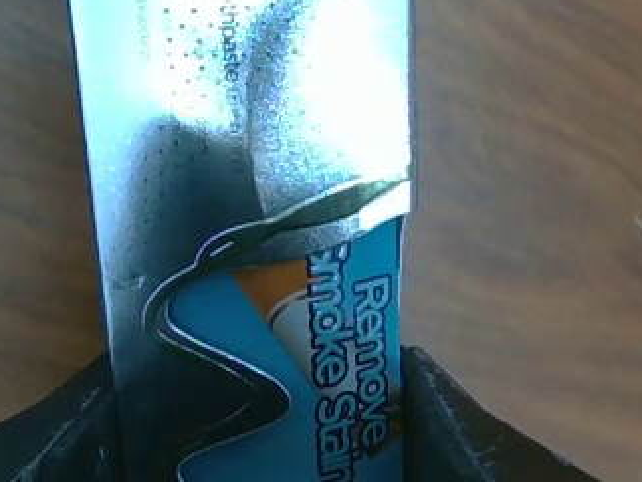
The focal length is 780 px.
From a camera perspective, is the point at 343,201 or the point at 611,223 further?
the point at 611,223

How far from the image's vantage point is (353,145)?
4.18 inches

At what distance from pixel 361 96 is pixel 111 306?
45mm

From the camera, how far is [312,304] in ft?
0.364

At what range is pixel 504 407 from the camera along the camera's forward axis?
0.633ft

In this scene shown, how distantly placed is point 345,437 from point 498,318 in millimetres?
80

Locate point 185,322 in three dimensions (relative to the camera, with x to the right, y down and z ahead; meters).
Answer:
(-0.019, 0.011, 0.109)

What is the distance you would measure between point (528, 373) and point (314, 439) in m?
0.093

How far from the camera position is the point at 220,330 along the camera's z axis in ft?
0.360

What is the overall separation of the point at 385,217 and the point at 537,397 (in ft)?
0.349

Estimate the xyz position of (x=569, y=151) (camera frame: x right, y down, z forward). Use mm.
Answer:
(58, -21, 179)

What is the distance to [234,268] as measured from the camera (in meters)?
0.108

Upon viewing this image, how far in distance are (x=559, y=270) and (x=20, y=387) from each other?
12.5cm

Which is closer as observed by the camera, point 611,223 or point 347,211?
point 347,211

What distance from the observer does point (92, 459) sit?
97 millimetres

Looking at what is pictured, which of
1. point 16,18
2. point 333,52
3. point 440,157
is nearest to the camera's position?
point 333,52

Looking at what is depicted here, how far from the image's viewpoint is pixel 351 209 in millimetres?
108

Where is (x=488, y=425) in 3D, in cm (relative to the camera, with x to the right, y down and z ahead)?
(2.2, 2.4, 10.1)

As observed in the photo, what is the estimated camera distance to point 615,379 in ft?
0.659

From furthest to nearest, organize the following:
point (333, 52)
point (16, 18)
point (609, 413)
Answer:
point (609, 413) → point (16, 18) → point (333, 52)

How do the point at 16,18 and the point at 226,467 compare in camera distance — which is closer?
the point at 226,467

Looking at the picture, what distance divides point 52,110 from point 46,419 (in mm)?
67

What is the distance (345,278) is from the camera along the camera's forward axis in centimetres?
11.1
